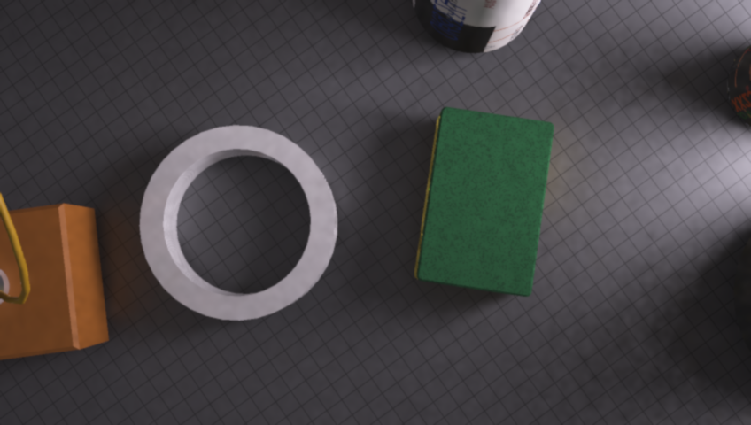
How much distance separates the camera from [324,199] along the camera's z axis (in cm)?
37.7

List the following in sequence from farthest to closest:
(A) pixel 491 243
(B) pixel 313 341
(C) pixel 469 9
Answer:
(B) pixel 313 341
(A) pixel 491 243
(C) pixel 469 9

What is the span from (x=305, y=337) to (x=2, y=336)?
149mm

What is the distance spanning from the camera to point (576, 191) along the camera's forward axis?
40.1 centimetres

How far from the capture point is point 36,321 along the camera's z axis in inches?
14.03

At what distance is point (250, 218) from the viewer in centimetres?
40.1

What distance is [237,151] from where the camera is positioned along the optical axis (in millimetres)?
390

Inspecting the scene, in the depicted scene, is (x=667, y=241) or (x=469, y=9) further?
(x=667, y=241)

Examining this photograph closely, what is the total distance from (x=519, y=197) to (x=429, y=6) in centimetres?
10.5

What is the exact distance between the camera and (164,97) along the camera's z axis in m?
0.406

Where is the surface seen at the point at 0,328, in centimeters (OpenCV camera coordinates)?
(-18.2, 5.6, 35.6)

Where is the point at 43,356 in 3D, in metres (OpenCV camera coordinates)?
(-0.180, 0.078, 0.397)

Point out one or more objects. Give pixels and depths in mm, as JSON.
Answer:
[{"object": "sponge", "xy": [484, 201], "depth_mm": 369}]

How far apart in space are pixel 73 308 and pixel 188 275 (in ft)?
0.185

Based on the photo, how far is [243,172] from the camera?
0.403 m

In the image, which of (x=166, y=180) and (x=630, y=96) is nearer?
(x=166, y=180)

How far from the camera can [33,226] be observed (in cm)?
35.9

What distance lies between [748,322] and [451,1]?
0.225 metres
